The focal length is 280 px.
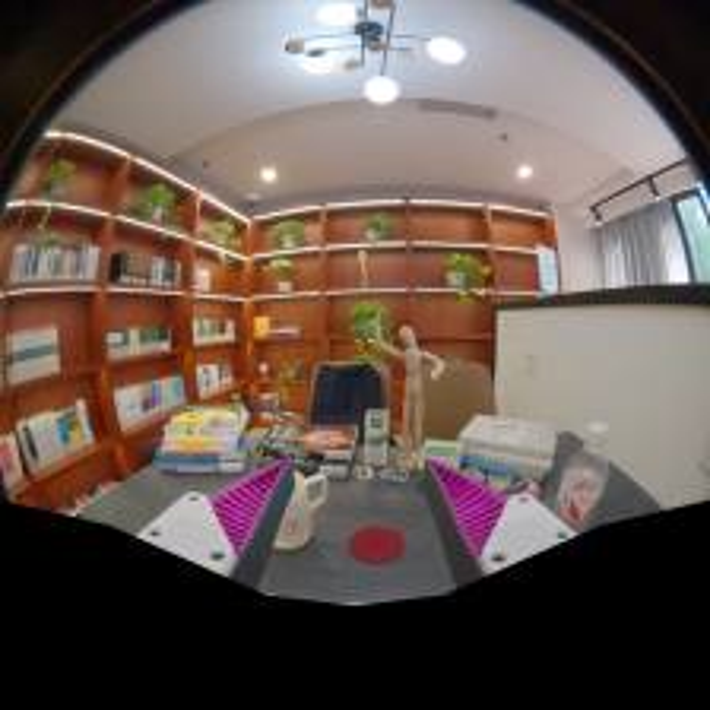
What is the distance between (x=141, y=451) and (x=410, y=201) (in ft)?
9.568

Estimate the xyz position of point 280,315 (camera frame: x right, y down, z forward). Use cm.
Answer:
(-75.7, -38.9, 269.7)

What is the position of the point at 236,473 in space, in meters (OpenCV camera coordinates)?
(-0.275, 0.275, 0.552)

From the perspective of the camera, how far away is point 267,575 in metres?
0.275

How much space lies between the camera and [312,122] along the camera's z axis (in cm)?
128.3

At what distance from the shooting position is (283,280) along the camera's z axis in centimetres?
257.9

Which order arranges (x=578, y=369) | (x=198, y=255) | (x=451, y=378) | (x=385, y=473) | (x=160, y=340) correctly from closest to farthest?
(x=385, y=473) < (x=578, y=369) < (x=451, y=378) < (x=160, y=340) < (x=198, y=255)

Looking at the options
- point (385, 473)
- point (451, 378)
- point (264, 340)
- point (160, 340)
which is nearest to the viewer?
point (385, 473)

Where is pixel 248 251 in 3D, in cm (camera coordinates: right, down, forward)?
(-107.1, -102.1, 249.8)

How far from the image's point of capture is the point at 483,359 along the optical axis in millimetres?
2461

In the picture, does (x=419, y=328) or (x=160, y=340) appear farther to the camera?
(x=419, y=328)

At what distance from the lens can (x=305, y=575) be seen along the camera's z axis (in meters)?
0.284

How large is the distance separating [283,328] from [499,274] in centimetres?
219.6

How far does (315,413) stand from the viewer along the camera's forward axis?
122.5 centimetres

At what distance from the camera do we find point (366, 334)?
93.19 inches

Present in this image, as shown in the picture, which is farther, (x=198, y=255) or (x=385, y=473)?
(x=198, y=255)

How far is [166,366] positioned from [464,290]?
2493 millimetres

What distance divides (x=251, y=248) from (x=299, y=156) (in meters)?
1.124

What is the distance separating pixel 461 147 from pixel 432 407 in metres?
1.845

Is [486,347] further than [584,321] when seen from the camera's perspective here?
Yes

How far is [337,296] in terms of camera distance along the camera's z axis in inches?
101.82

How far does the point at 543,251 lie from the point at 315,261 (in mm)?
2122

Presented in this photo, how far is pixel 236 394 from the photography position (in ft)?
8.573
